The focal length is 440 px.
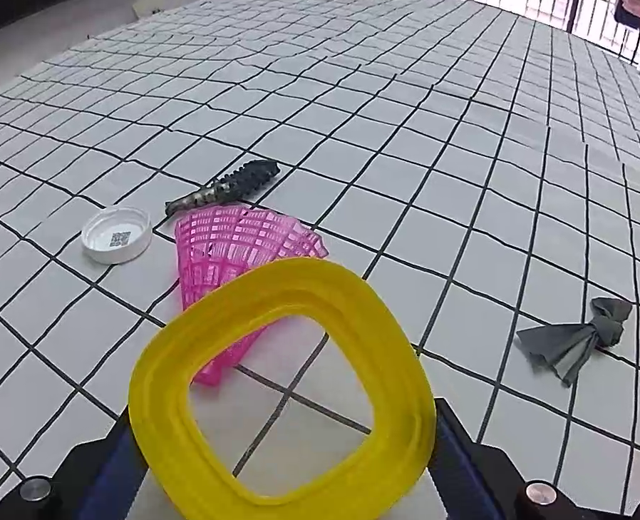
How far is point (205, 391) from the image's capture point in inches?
6.52

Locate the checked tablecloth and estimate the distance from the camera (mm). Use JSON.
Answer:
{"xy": [360, 113], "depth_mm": 341}

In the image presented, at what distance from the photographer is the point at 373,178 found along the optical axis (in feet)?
0.901

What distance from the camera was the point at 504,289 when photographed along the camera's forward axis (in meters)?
0.214

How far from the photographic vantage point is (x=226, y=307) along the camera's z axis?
10.7cm

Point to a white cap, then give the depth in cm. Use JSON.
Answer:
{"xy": [116, 235], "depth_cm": 22.6}

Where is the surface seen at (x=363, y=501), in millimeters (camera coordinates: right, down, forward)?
(12, 63, 103)

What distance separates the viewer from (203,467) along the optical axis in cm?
10.1

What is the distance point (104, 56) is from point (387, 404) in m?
0.550

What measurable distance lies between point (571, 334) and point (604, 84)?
0.539 m

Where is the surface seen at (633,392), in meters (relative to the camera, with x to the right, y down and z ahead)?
(0.159, 0.062, 0.170)

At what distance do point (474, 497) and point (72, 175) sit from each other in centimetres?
30.7

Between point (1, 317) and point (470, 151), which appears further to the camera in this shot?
point (470, 151)

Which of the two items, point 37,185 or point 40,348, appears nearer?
point 40,348

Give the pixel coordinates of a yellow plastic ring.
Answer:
(282, 412)

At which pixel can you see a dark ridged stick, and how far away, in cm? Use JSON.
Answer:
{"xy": [232, 184], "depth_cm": 24.4}

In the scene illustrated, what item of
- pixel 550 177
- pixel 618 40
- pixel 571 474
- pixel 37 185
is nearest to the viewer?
pixel 571 474

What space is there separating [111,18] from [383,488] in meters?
1.703

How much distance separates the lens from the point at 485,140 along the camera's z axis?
0.326 metres

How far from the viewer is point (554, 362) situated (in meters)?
0.177

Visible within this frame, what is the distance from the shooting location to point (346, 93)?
0.367 m

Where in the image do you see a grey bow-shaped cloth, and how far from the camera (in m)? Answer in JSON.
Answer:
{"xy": [574, 341], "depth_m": 0.178}
